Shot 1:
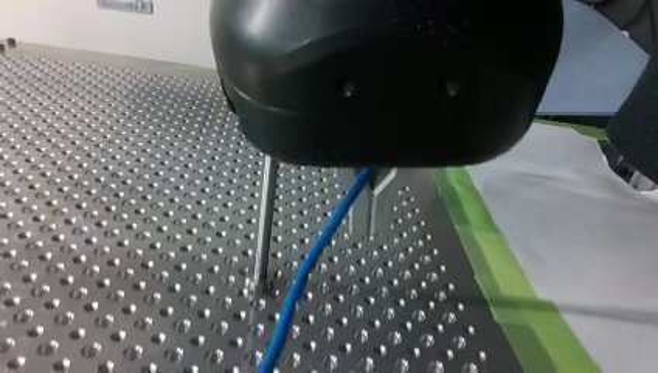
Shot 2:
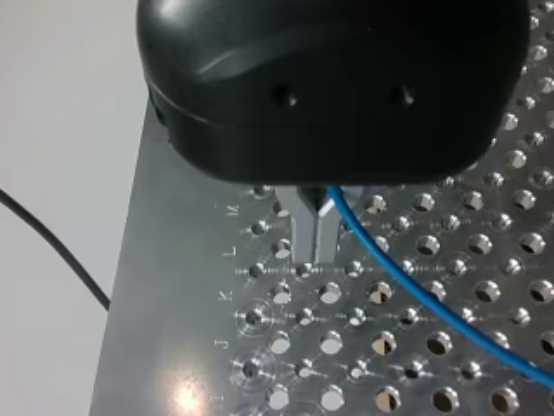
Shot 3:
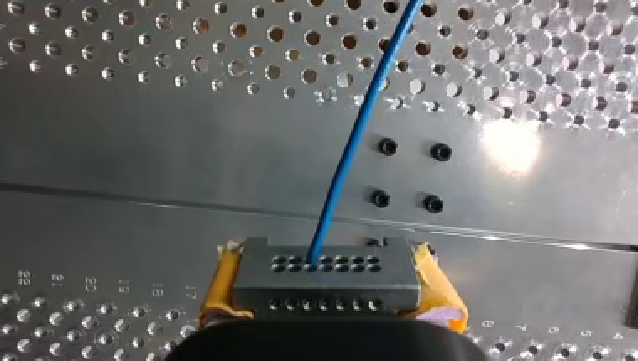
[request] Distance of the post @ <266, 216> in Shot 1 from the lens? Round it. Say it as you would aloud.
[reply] Twenty-seven centimetres
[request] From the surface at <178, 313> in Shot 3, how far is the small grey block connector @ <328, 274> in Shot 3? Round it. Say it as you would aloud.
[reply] Twenty-two centimetres
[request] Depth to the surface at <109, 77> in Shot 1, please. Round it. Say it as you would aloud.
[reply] Fifty-eight centimetres
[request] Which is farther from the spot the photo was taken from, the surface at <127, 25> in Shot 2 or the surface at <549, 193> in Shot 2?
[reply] The surface at <127, 25> in Shot 2
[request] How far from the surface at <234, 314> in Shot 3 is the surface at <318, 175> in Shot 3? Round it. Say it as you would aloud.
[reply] Nineteen centimetres
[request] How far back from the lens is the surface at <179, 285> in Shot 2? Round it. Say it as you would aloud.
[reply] Twenty-two centimetres
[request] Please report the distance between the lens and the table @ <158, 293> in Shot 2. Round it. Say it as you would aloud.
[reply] Twenty-two centimetres
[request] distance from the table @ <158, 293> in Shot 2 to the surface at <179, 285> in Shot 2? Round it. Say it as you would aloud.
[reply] One centimetre
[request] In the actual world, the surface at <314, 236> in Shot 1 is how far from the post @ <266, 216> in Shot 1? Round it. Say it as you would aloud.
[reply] Nine centimetres
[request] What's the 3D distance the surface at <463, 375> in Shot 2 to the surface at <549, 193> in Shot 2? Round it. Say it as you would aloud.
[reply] Nine centimetres
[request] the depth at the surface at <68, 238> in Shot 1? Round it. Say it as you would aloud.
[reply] Thirty-one centimetres
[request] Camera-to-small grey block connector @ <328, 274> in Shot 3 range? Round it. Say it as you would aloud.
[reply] Eleven centimetres
